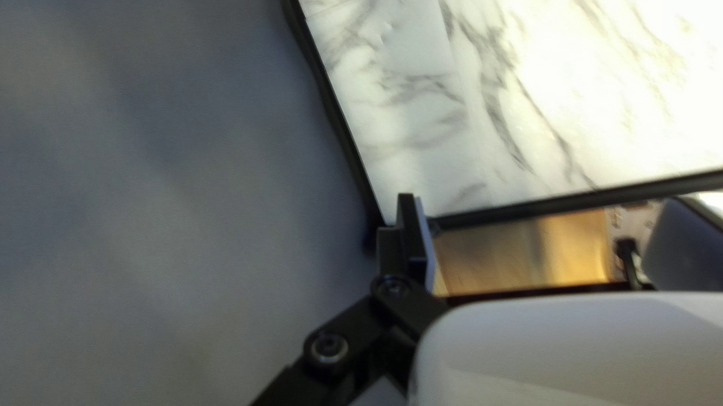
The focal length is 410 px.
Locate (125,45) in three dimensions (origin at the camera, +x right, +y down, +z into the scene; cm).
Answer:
(-17.6, -12.5, 30.1)

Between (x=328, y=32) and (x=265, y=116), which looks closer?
(x=265, y=116)

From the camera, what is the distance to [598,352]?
0.07 meters

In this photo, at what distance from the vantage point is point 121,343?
0.870ft

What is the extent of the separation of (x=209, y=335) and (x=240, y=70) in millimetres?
258

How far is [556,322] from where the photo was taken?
0.238ft

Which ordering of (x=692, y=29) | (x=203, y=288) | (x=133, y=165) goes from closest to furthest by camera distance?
(x=133, y=165)
(x=203, y=288)
(x=692, y=29)

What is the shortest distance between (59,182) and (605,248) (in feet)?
1.97

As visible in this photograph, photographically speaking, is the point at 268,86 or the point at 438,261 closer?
the point at 268,86

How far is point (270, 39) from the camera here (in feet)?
1.53

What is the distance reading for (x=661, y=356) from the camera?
0.216ft

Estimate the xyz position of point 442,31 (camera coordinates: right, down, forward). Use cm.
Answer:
(8.9, -20.5, 45.8)

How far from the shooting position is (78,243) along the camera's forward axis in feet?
0.82

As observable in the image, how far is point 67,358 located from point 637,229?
2.001 feet

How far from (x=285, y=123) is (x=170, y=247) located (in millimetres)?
214

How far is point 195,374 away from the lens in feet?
1.03

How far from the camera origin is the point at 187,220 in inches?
12.87

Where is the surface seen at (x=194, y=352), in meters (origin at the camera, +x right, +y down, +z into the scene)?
(-0.131, 0.108, 0.315)

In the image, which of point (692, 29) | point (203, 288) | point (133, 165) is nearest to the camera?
point (133, 165)

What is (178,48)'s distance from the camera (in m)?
0.35

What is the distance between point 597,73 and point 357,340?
18.31 inches

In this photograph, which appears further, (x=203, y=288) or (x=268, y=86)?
(x=268, y=86)

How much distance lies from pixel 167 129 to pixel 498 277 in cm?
50.7
